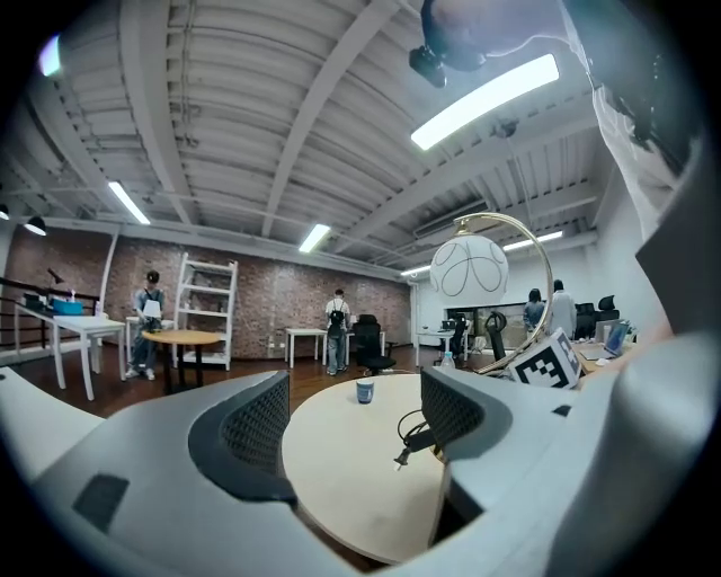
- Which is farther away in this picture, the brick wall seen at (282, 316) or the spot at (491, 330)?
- the brick wall seen at (282, 316)
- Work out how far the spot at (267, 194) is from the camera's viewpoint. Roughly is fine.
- approximately 2.5 m
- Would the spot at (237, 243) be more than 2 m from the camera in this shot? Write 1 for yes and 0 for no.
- 1
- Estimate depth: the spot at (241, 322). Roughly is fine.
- approximately 3.3 m
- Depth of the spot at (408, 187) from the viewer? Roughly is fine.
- approximately 2.3 m
